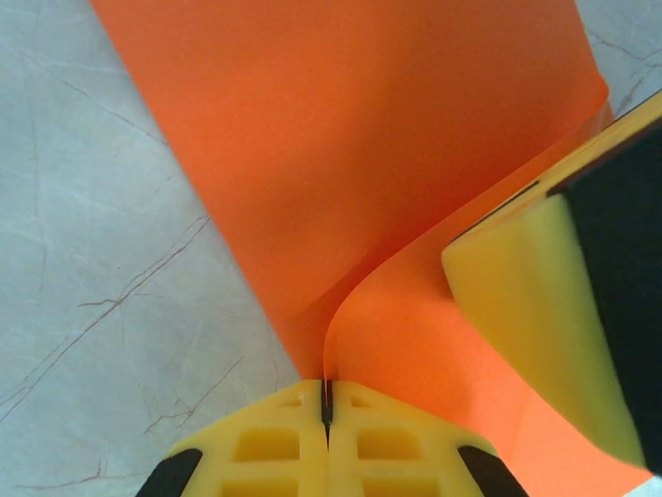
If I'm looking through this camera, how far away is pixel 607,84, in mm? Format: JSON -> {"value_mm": 96}
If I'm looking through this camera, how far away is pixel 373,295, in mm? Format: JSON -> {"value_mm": 91}
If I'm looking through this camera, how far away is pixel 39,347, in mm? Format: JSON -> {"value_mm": 84}
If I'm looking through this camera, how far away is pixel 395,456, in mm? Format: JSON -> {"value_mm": 71}
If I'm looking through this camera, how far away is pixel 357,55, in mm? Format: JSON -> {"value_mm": 85}
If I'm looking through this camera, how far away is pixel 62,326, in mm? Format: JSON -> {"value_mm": 84}
